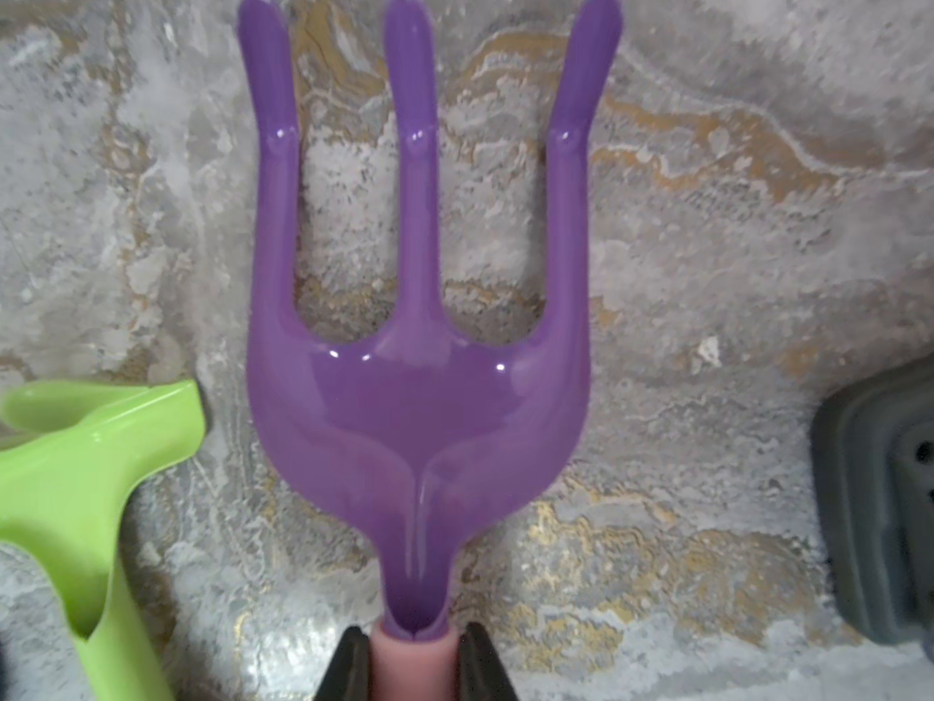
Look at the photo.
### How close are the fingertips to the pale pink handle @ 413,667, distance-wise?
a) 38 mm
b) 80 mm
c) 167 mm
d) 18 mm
d

